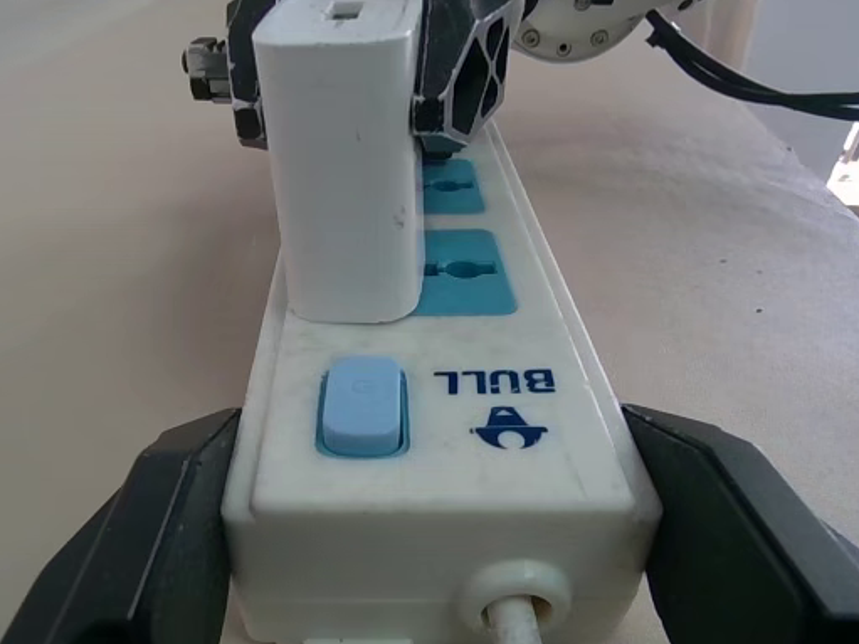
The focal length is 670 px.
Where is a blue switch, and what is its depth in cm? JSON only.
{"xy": [360, 414], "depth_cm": 9.3}
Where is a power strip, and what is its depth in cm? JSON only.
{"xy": [515, 490], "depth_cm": 8.5}
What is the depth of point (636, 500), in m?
0.08
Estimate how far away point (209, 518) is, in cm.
8.3
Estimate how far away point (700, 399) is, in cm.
15.2
